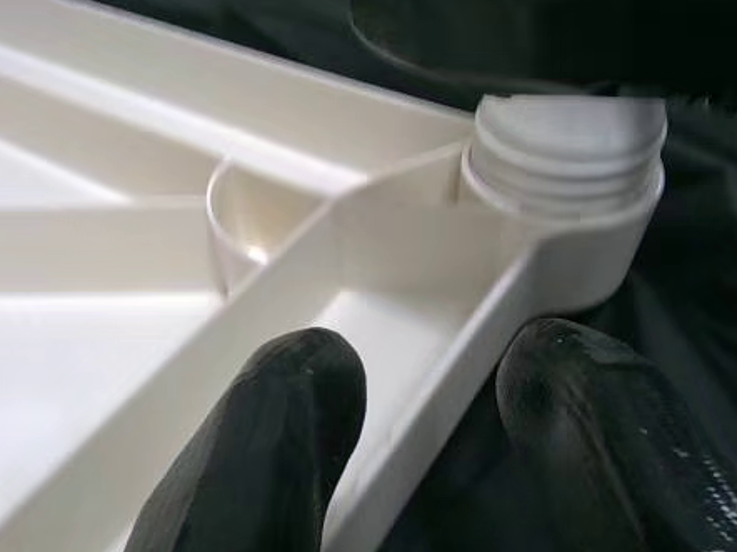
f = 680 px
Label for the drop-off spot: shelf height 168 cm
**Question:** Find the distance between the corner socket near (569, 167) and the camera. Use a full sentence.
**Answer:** The z-distance from the camera to the corner socket near (569, 167) is 5.5 inches.

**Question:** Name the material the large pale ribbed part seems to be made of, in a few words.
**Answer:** Smooth, rigid plastic

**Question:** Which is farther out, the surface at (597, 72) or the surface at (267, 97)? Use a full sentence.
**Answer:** Between the surface at (597, 72) and the surface at (267, 97), the one lying at greater depth is the surface at (267, 97).

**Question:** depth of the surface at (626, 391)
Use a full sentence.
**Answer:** The distance from the camera to the surface at (626, 391) is 2.7 inches.

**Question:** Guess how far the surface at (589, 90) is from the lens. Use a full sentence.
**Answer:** The camera is separated from the surface at (589, 90) by 4.7 inches.

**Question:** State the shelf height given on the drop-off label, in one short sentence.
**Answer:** The label gives a shelf height of 168 cm.

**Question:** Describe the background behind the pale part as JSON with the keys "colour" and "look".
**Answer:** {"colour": "black", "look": "creased, sheet-like material"}

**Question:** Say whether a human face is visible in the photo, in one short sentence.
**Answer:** No, there is no human face visible in the photo.

